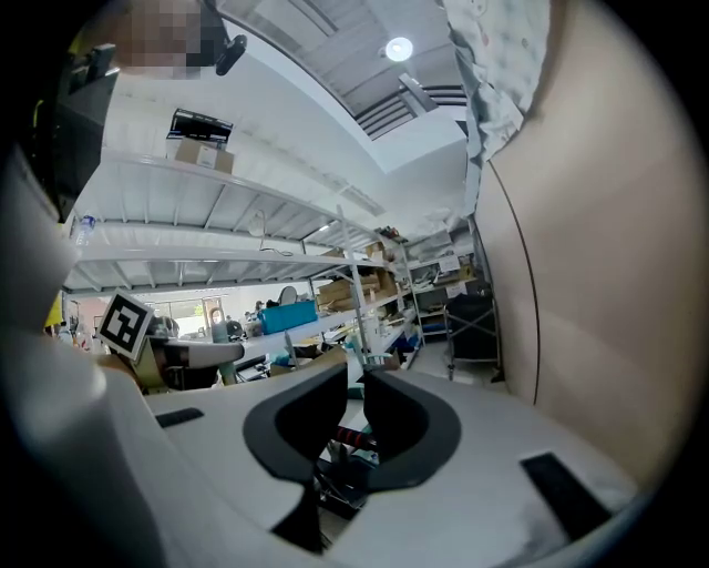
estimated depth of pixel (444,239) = 2.4m.
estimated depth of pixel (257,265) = 0.9m.
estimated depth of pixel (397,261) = 2.7m.
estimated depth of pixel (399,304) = 2.1m.
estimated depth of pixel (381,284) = 1.9m.
